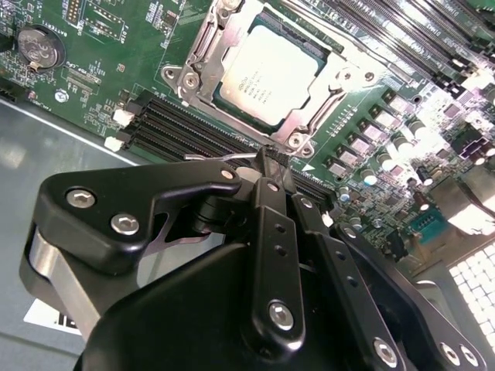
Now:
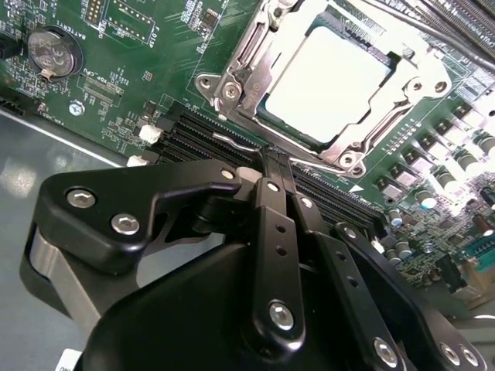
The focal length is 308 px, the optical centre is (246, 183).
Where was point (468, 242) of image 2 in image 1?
[412, 217]
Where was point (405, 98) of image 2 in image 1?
[340, 86]
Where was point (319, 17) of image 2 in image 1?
[259, 17]
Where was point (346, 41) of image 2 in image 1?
[282, 37]
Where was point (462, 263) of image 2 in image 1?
[410, 238]
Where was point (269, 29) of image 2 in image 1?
[218, 28]
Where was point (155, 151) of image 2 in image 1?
[128, 132]
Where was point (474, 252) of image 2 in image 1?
[417, 226]
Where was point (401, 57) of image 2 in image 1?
[330, 51]
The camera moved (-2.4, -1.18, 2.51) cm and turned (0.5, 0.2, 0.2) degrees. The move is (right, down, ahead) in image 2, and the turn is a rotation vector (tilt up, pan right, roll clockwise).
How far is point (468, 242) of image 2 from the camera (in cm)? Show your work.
In image 1: (412, 217)
Lens distortion: small
With the camera's turn undone = (412, 217) rotated by (-0.5, -0.2, -0.2) degrees = (411, 219)
Shift in x = 411 - 468 = -57 px
Pixels from centre = 411 - 246 = 165 px
Depth = (focal length * move right - pixels from centre * move ahead) / shift = (308 * (-2.4) - 165 * 2.51) / (-57) = (-739.2 - 414.15) / (-57) = -1153.35 / (-57) = 20.2 cm
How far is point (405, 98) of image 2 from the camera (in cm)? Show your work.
In image 1: (340, 86)
Lens distortion: small
With the camera's turn undone = (340, 86) rotated by (-0.5, -0.2, -0.2) degrees = (338, 89)
Shift in x = 338 - 405 = -67 px
Pixels from centre = 338 - 246 = 92 px
Depth = (focal length * move right - pixels from centre * move ahead) / shift = (308 * (-2.4) - 92 * 2.51) / (-67) = (-739.2 - 230.92) / (-67) = -970.12 / (-67) = 14.5 cm
